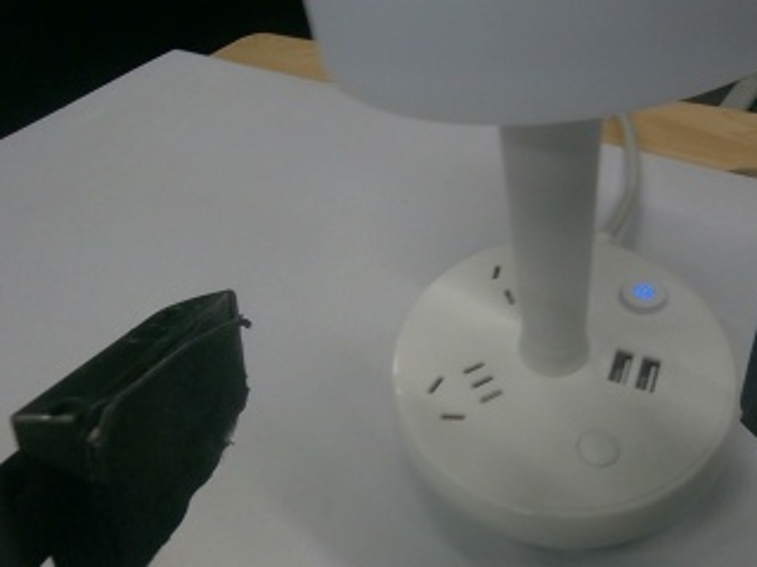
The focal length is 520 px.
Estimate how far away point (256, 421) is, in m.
0.211
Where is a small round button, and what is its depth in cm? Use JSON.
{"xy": [597, 447], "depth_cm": 15.3}
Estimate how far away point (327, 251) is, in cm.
27.7
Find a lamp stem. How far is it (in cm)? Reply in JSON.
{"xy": [550, 150], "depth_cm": 11.2}
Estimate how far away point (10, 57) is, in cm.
55.7
